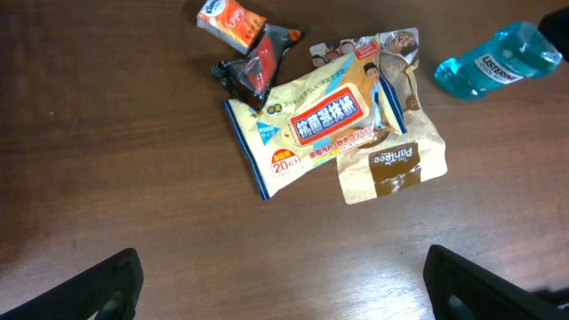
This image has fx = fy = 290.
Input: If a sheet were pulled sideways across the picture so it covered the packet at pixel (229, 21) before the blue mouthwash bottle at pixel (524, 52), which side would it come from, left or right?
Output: left
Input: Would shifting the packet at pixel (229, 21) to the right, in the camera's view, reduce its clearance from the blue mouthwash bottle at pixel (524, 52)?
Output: yes
